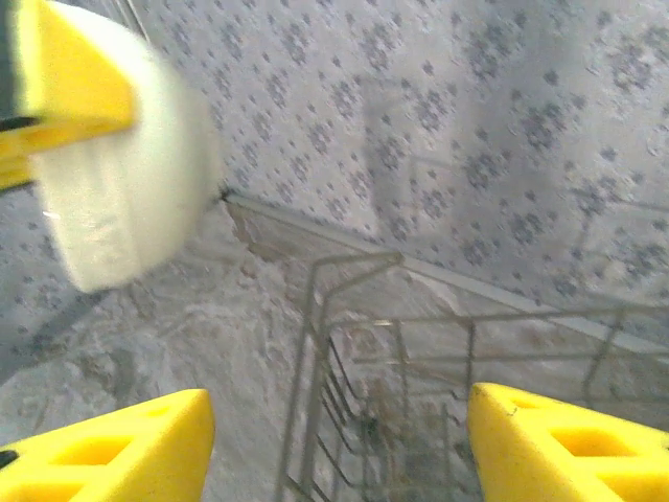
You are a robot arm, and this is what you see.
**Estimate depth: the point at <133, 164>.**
5.4 inches

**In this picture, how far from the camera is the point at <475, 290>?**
22.0 inches

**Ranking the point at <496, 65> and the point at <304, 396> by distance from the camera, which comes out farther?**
The point at <304, 396>

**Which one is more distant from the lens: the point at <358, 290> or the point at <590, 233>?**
The point at <358, 290>

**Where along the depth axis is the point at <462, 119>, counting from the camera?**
16.7 inches

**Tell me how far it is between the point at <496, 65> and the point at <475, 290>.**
11.7 inches

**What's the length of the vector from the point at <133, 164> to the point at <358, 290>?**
18.3 inches

